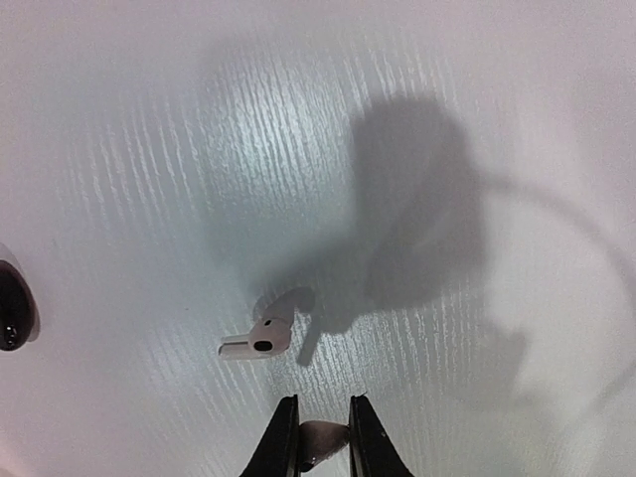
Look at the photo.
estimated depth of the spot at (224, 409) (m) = 0.142
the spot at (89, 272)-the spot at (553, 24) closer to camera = spot at (553, 24)
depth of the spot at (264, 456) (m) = 0.062
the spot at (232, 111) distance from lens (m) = 0.109
